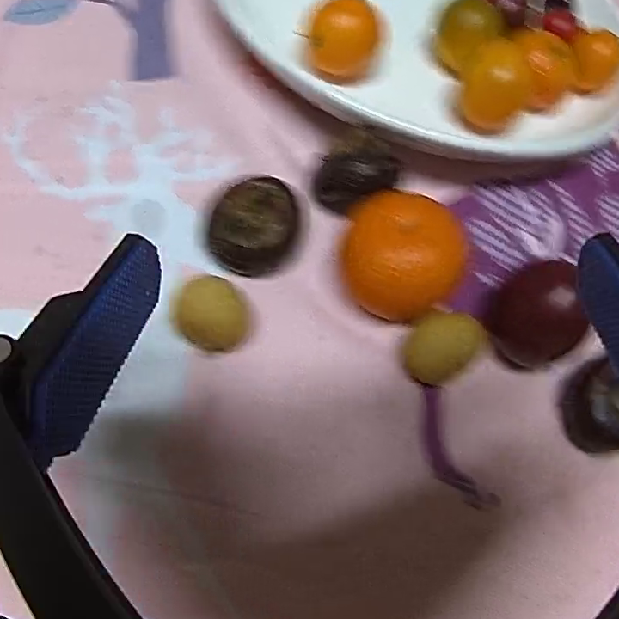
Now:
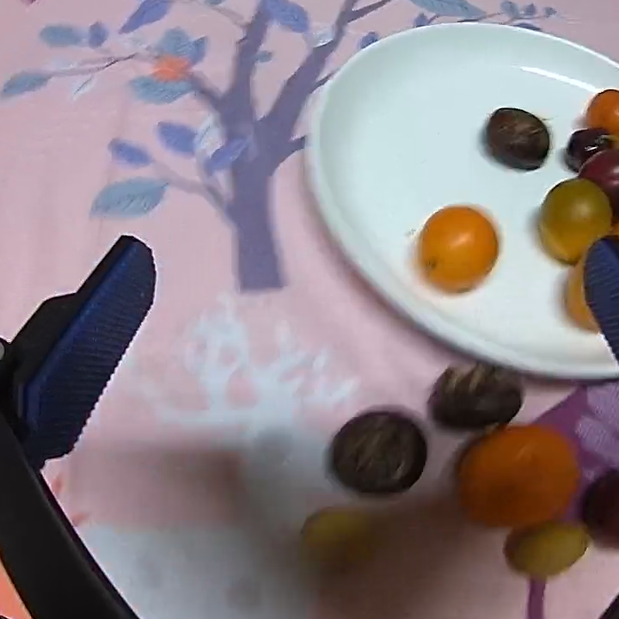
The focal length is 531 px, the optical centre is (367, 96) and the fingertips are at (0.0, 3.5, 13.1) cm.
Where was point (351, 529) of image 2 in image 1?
[222, 302]
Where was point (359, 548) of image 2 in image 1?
[230, 324]
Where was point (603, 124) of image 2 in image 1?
out of view
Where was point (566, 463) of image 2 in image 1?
[451, 239]
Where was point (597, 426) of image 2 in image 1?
[493, 231]
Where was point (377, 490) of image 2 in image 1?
[251, 257]
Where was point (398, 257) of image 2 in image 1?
[288, 51]
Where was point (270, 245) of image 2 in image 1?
[165, 44]
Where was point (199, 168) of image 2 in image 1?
out of view
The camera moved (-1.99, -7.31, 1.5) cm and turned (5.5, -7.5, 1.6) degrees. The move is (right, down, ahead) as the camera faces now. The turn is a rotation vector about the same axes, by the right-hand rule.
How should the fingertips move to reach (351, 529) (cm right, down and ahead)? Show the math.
In image 1: (222, 302)
Lens distortion: too large to triangulate
Estimated depth: about 14.3 cm
Right of the camera: about -0.6 cm
Down from the camera: about 15.6 cm
Offset = (right, down, depth) - fingertips = (-0.6, 15.6, 14.3) - (0.0, 3.5, 13.1) = (-0.6, 12.1, 1.2) cm
Is that point where the fingertips would close? no
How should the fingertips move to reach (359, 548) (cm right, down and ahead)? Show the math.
In image 1: (230, 324)
Lens distortion: too large to triangulate
Estimated depth: about 13.6 cm
Right of the camera: about -0.3 cm
Down from the camera: about 15.9 cm
Offset = (right, down, depth) - fingertips = (-0.3, 15.9, 13.6) - (0.0, 3.5, 13.1) = (-0.3, 12.4, 0.5) cm
Is that point where the fingertips would close? no
